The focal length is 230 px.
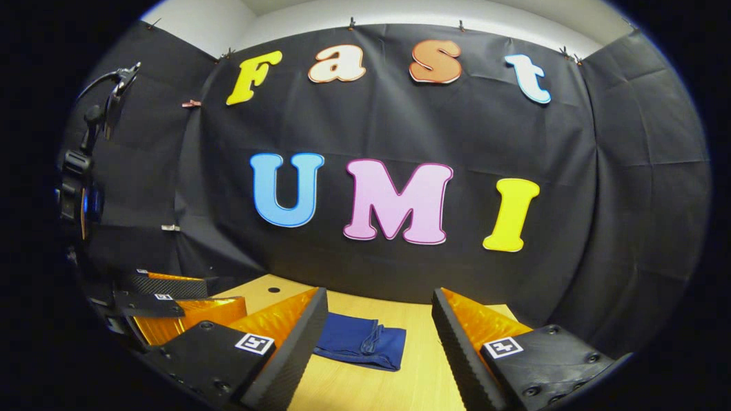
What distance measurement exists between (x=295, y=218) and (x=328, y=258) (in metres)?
0.222

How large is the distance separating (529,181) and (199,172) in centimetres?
149.5

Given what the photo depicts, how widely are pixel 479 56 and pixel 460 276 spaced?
1003mm

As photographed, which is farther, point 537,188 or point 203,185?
point 203,185

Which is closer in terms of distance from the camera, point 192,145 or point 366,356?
point 366,356

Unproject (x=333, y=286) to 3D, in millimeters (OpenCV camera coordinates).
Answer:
(-140, 392, 879)

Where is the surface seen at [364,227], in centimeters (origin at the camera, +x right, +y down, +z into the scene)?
(-0.5, 8.8, 78.6)

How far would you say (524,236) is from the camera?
671 mm

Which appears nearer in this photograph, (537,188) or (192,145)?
(537,188)

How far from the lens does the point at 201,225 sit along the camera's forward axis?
0.906 metres

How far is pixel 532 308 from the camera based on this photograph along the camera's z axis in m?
0.649

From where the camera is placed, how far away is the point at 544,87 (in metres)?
0.545

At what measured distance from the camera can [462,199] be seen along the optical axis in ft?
2.359

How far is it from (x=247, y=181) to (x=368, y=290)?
2.400 feet

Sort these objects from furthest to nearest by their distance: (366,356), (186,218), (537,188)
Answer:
(186,218)
(537,188)
(366,356)

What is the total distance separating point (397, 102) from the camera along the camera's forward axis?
71.7 centimetres

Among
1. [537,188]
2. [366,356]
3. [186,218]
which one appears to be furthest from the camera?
[186,218]

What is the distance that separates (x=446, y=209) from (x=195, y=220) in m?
1.177

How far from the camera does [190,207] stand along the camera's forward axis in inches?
34.90

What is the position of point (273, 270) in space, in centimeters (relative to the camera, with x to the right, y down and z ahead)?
(-44.7, 35.8, 96.1)

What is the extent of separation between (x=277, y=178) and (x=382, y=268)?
565 millimetres

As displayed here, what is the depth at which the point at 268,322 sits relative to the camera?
9.0cm

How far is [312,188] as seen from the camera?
80.6 centimetres
